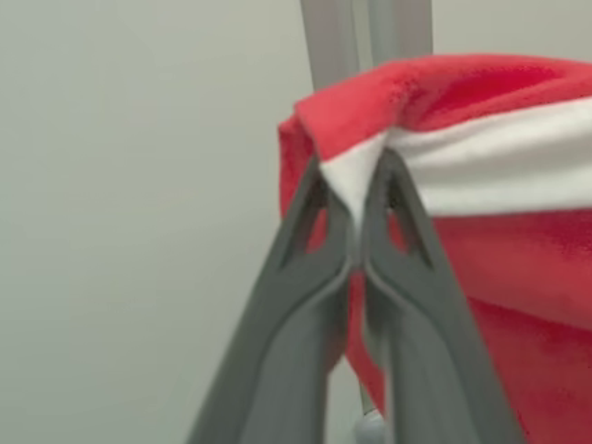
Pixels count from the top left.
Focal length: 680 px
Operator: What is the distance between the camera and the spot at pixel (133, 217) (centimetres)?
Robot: 41.6 centimetres.
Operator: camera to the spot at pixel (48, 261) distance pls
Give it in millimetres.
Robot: 419 millimetres.
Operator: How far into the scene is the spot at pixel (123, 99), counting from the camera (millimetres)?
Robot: 375 millimetres.
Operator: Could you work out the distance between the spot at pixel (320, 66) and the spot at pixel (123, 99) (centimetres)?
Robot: 11.4 centimetres.
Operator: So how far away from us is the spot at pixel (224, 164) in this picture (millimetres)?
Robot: 412 millimetres.
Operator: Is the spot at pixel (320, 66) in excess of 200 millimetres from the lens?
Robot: Yes.
